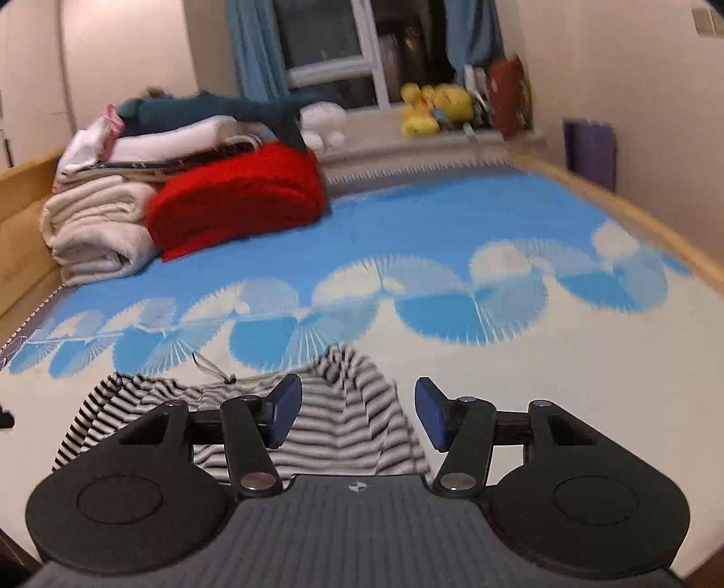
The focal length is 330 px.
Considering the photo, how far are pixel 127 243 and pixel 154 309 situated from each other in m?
0.389

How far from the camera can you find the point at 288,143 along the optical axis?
1047 mm

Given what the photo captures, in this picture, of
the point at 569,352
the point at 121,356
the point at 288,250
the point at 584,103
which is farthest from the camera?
the point at 584,103

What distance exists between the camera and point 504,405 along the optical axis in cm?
35.3

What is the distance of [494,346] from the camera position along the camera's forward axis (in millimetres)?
437

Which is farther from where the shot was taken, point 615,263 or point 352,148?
point 352,148

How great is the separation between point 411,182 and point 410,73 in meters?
1.244

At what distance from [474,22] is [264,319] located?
1.968 meters

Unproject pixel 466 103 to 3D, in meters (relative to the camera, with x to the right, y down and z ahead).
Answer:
(0.486, -0.884, 1.264)

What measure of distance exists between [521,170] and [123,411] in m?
1.421

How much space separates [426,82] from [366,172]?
1084mm

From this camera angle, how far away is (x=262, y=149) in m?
0.994

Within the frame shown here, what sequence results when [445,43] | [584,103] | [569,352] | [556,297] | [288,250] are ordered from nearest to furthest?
[569,352] < [556,297] < [288,250] < [584,103] < [445,43]

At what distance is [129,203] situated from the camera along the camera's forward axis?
0.933 meters

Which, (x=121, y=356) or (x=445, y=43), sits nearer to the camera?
(x=121, y=356)

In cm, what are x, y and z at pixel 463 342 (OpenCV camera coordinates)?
(14.9, 5.6, 45.7)

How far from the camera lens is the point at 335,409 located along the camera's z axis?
1.189 feet

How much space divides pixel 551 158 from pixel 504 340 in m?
1.215

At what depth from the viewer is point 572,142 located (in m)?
1.030

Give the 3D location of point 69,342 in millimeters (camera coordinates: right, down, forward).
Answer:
(-787, 109, 672)

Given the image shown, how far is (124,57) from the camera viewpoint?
3.328ft

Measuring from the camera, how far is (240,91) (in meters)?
1.630

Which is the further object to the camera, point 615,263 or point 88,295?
point 88,295
